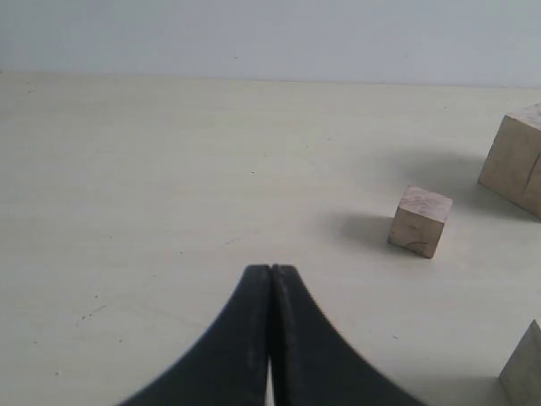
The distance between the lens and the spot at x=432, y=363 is 29.2 centimetres.
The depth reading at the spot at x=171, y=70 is 65.3 centimetres.
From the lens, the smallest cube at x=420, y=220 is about 35.2 centimetres away.
